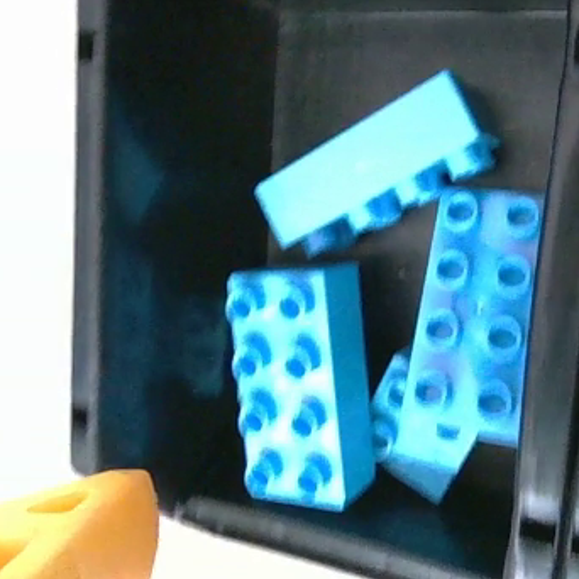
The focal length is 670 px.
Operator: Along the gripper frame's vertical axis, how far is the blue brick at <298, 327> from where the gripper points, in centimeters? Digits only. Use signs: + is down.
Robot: 2
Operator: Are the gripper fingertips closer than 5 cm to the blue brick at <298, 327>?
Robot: no
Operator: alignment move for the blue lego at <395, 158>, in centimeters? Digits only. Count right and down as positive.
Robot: (0, -2)
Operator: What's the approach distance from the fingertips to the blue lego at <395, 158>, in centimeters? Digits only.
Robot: 10
